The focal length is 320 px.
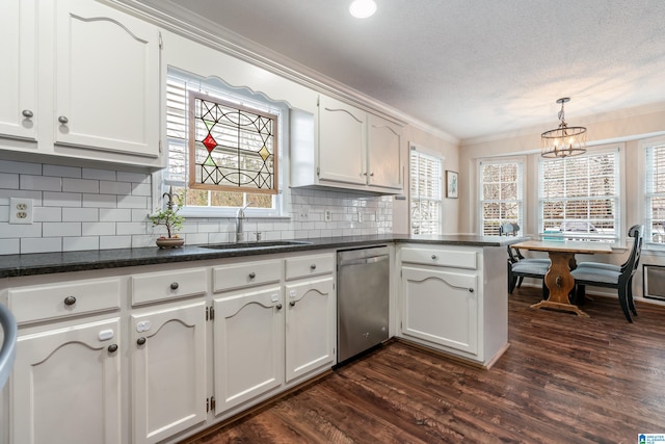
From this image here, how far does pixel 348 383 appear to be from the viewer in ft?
6.97

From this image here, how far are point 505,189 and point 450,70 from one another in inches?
117

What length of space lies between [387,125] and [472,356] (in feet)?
7.06

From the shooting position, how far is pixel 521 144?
480cm

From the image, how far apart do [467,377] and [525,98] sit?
3072 millimetres

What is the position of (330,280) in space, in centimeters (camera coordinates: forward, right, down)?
(221, -1, 40)

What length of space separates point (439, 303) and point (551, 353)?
1.02m

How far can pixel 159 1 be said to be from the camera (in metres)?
1.92

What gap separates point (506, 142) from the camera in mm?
4953

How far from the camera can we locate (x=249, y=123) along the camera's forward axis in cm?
248

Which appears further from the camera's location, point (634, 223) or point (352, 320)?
point (634, 223)

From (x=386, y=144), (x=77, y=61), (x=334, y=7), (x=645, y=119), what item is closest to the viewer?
(x=77, y=61)

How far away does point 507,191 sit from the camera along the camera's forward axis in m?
5.15

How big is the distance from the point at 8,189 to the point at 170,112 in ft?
3.05

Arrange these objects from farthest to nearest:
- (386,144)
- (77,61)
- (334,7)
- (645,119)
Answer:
(645,119)
(386,144)
(334,7)
(77,61)

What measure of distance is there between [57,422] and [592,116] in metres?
5.77

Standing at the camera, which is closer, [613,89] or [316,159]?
[316,159]

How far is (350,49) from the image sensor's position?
250 cm

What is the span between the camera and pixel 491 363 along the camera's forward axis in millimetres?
2383

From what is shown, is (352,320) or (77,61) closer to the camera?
(77,61)

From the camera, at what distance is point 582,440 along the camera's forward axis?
1.57m

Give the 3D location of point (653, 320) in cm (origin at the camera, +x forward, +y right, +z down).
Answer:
(334, 337, 104)

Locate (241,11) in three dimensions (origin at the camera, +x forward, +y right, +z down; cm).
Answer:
(205, -58, -135)
